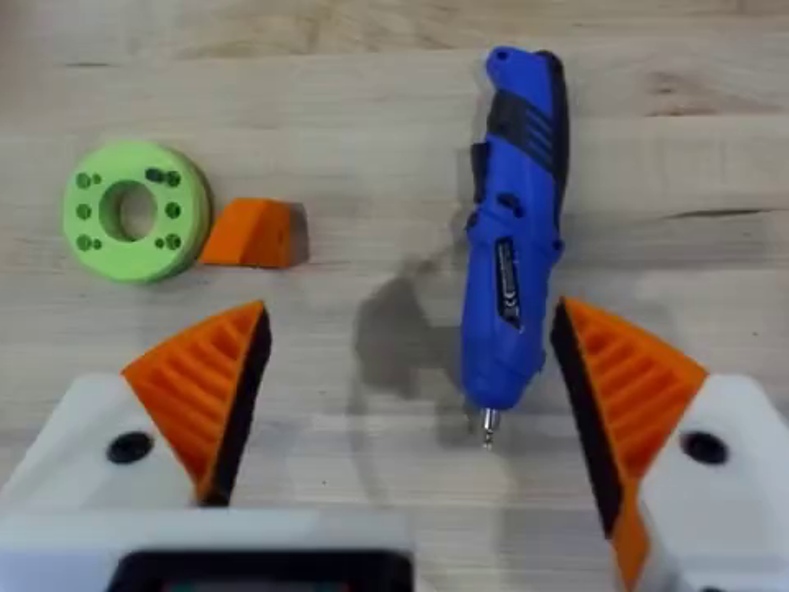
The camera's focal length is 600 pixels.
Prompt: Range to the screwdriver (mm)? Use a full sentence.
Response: In camera coordinates, the screwdriver has a depth of 327 mm.

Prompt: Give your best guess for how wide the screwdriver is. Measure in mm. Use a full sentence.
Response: The real-world width of the screwdriver is close to 53 mm.

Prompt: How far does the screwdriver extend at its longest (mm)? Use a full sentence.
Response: Measured along its longest side, the screwdriver is about 198 mm.

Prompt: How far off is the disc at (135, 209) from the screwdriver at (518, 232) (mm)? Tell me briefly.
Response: Straight-line distance, the screwdriver to the disc: 243 mm.

